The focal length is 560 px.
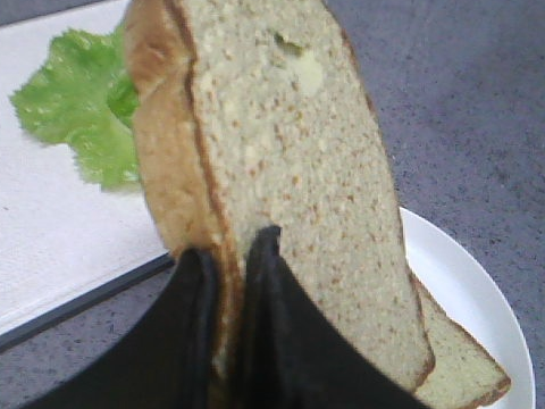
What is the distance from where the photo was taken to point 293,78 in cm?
14.8

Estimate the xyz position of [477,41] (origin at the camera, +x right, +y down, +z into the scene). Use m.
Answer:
(0.188, -0.150, 0.519)

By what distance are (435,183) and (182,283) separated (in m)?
0.325

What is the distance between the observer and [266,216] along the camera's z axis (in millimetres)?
127

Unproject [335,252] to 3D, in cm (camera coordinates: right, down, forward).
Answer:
(1.7, 1.3, 15.6)

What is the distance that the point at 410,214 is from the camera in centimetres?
34.6

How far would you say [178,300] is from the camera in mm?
94

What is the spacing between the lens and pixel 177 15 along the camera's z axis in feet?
0.369

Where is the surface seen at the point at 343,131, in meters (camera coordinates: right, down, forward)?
(0.022, -0.022, 0.171)

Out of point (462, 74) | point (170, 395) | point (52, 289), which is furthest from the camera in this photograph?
point (462, 74)

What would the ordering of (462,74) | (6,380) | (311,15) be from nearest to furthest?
1. (311,15)
2. (6,380)
3. (462,74)

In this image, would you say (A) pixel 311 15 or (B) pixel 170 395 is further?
(A) pixel 311 15

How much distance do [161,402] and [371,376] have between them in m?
0.029

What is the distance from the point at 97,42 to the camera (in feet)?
1.335

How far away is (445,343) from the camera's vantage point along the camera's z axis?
295 millimetres

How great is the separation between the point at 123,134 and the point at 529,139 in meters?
0.308

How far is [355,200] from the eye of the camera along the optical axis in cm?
17.2

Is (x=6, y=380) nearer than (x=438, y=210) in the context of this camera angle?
Yes

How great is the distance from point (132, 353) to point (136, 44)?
0.068 meters

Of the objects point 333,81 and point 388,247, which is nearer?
point 333,81

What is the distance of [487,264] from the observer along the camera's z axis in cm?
36.0

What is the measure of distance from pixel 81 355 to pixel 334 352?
235 mm

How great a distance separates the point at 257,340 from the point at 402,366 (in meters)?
0.116
